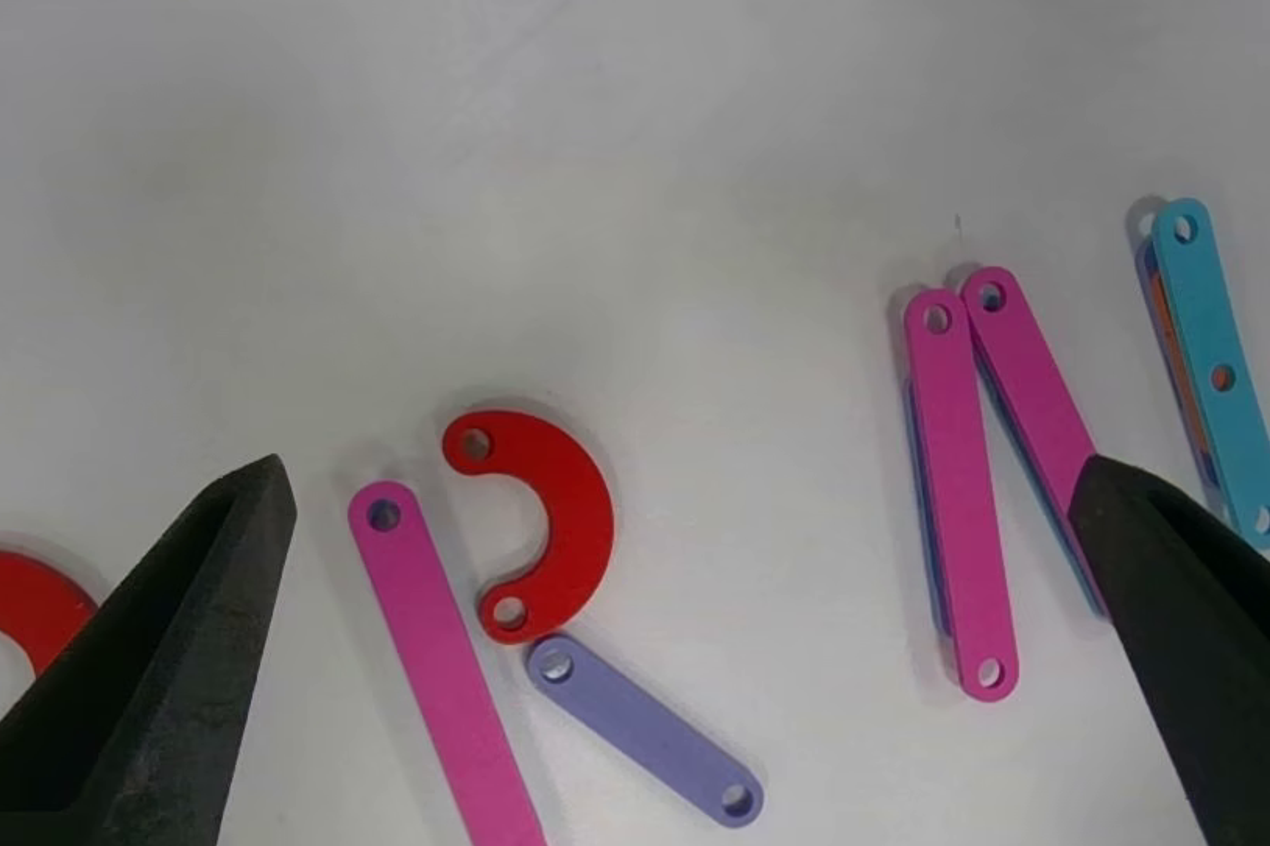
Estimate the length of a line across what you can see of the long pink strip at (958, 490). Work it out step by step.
True span ≈ 13.0 cm
Endpoints: (930, 289), (988, 700)
Span in pixels = sqrt((988 - 930)^2 + (700 - 289)^2) = 415 px
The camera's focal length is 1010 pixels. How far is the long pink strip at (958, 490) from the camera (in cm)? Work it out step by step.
Depth = focal length * true span / span in pixels = 1010 * 13.0 / 415 = 31.6 cm
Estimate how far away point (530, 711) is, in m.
0.302
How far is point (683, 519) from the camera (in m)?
0.308
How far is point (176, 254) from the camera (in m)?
0.279
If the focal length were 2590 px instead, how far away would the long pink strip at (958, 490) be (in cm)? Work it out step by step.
Depth = focal length * true span / span in pixels = 2590 * 13.0 / 415 = 81.1 cm
